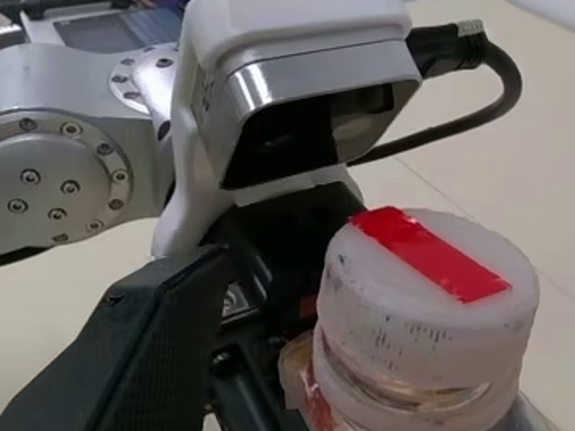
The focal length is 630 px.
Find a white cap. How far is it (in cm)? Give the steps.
Position in the image: (393, 325)
Edges: (318, 307), (526, 346)
Span in the image = sqrt((526 - 318)^2 + (346 - 307)^2) = 212 px
Real span ≈ 3.7 cm
Depth = focal length * real span / span in the image = 630 * 3.7 / 212 = 11.0 cm
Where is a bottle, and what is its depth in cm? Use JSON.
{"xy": [401, 380], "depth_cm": 10.4}
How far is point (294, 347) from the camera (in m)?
0.149
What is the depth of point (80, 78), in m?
0.217
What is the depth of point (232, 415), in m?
0.143
